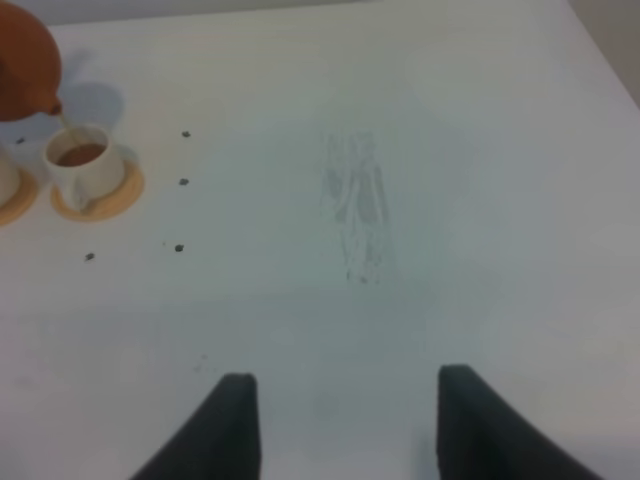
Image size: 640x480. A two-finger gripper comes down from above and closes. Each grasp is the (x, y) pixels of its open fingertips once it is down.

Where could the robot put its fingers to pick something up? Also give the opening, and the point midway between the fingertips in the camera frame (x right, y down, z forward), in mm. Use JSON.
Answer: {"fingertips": [[42, 192], [136, 159]], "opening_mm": 76, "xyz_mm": [-183, -55, 488]}

